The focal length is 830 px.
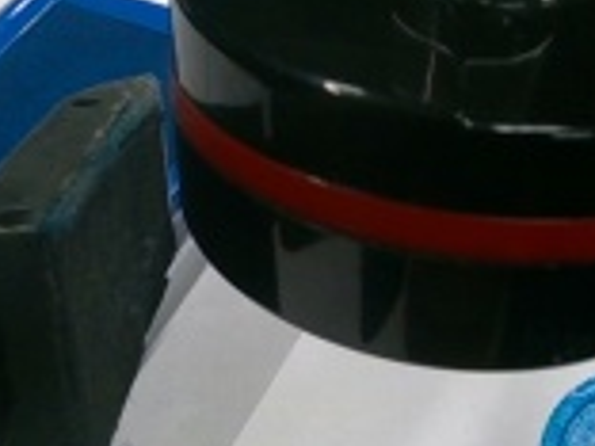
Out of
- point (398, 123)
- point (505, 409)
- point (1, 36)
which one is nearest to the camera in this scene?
point (398, 123)

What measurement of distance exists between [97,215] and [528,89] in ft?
0.133

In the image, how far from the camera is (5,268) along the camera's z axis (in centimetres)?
7.1

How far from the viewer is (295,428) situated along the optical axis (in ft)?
0.566

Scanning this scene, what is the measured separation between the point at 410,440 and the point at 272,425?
0.028 meters

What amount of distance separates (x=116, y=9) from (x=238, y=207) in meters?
0.178

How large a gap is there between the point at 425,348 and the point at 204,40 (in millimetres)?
35

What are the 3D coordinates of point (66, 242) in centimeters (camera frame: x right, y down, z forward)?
(-1.9, 0.2, 7.2)

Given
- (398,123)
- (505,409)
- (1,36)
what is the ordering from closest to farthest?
1. (398,123)
2. (505,409)
3. (1,36)

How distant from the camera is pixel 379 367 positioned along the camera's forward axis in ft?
0.587

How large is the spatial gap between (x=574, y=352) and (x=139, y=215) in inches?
1.86

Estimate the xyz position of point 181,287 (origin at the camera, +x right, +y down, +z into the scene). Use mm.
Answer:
(-27, 15, 196)

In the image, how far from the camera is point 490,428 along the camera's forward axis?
16.8cm

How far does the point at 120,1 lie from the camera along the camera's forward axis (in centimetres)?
23.8

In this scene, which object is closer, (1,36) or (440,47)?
(440,47)

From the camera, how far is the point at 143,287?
9.0 centimetres

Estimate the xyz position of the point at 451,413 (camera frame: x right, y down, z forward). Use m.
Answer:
(0.032, 0.039, 0.171)

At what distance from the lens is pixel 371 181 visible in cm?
6.6

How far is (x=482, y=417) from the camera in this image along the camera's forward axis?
16.9 cm

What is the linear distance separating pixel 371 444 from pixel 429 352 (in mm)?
95

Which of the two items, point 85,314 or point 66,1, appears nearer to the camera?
point 85,314

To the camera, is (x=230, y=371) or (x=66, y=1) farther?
(x=66, y=1)

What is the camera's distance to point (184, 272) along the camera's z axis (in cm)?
19.9
